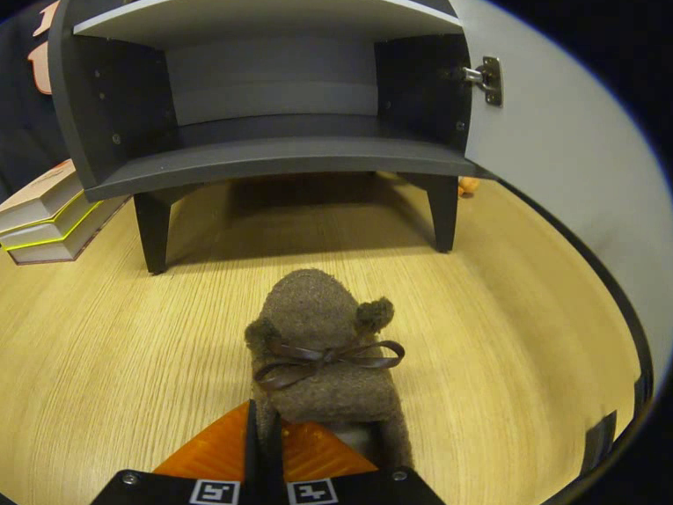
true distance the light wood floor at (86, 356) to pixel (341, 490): 9.6 inches
